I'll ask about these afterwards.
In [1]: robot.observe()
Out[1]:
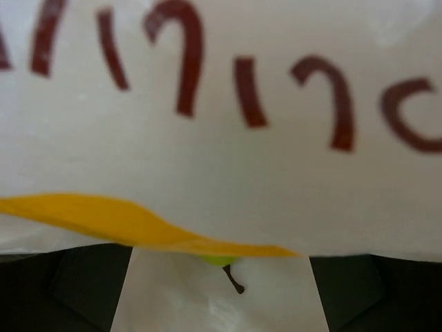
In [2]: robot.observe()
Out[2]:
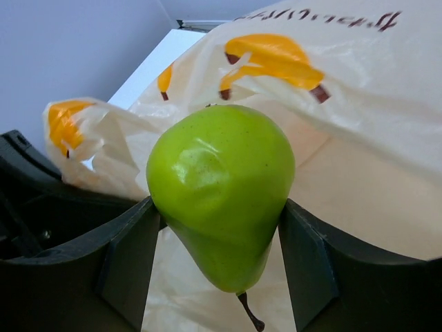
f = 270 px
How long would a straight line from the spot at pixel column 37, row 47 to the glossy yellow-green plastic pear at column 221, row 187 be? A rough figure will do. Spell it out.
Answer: five hundred seventy-six millimetres
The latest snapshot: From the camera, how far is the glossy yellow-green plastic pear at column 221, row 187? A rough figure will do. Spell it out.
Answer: one hundred one millimetres
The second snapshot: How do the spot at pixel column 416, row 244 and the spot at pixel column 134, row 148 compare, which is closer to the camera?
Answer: the spot at pixel column 134, row 148
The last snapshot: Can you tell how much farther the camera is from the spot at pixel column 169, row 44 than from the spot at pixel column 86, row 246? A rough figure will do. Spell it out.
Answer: four hundred ninety-one millimetres
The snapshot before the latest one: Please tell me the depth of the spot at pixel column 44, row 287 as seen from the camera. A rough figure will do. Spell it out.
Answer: seventy millimetres
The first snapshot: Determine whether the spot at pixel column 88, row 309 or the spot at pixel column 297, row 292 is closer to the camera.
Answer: the spot at pixel column 88, row 309
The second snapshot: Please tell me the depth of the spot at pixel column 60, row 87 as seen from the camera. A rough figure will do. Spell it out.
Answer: five hundred fifty-six millimetres
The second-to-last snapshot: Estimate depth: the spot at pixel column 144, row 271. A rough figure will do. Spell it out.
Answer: one hundred seventy-seven millimetres
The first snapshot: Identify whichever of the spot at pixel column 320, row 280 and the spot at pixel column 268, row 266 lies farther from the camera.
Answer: the spot at pixel column 268, row 266
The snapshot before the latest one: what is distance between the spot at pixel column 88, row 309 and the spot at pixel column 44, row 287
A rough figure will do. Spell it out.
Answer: twenty-nine millimetres
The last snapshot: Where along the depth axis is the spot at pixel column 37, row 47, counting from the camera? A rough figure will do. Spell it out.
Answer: five hundred five millimetres
